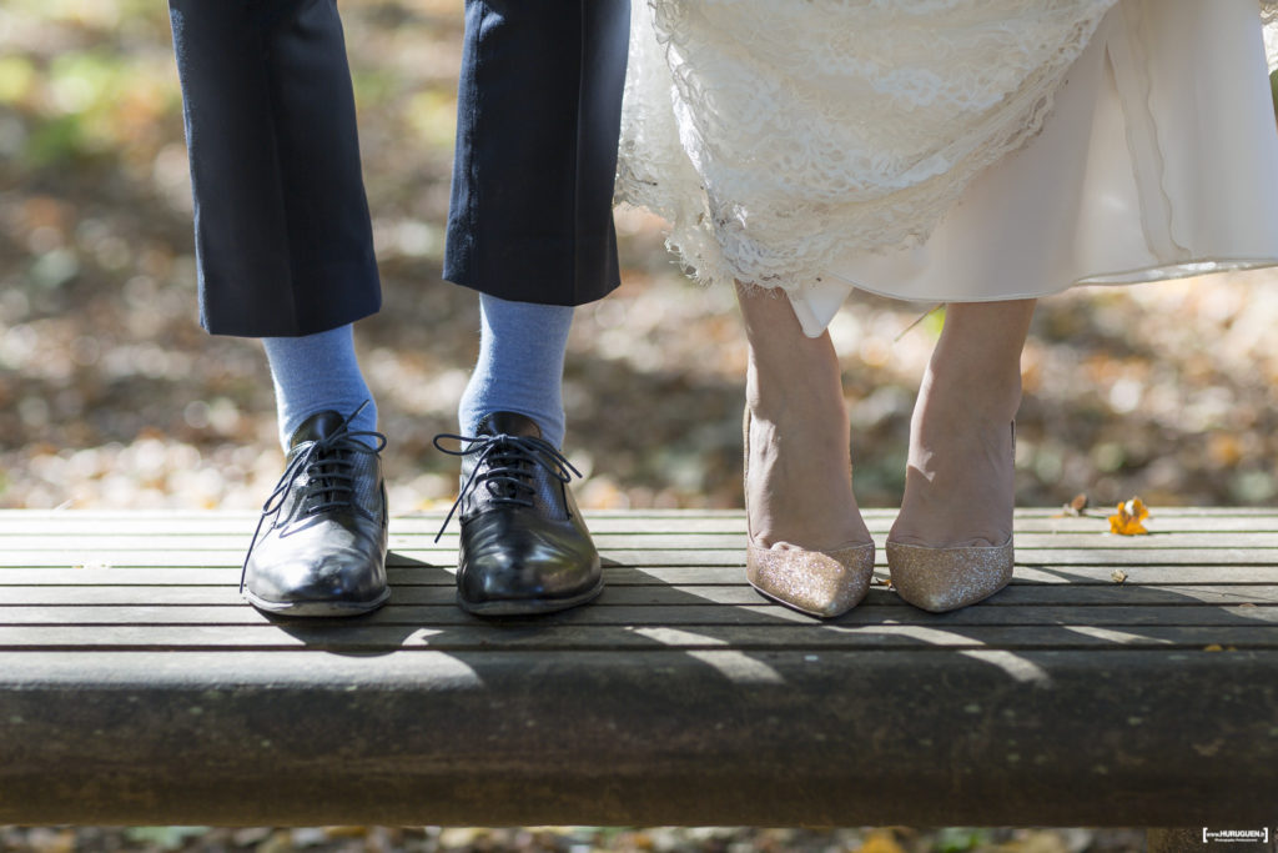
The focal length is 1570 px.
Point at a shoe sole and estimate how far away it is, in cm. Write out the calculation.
Location: (528, 603)
Edges: (459, 606), (598, 596)
Span in the image = √((598 − 459)² + (606 − 596)²) = 139 px
Actual span ≈ 9.9 cm
Distance from the camera = focal length × actual span / span in the image = 1570 × 9.9 / 139 = 111.8 cm
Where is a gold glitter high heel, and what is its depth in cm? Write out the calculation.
Location: (805, 568)
Edges: (746, 515), (854, 606)
Span in the image = √((854 − 746)² + (606 − 515)²) = 141 px
Actual span ≈ 10.4 cm
Distance from the camera = focal length × actual span / span in the image = 1570 × 10.4 / 141 = 115.8 cm
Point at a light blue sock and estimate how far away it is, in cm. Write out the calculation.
Location: (519, 366)
Edges: (513, 411), (528, 302)
Span in the image = √((528 − 513)² + (411 − 302)²) = 110 px
Actual span ≈ 8.7 cm
Distance from the camera = focal length × actual span / span in the image = 1570 × 8.7 / 110 = 124.2 cm
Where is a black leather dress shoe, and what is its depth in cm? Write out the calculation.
Location: (322, 527)
Edges: (305, 615), (353, 415)
Span in the image = √((353 − 305)² + (615 − 415)²) = 206 px
Actual span ≈ 15.2 cm
Distance from the camera = focal length × actual span / span in the image = 1570 × 15.2 / 206 = 115.8 cm
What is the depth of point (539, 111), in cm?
113.3
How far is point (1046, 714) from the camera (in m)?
1.033
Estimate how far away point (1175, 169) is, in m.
1.158
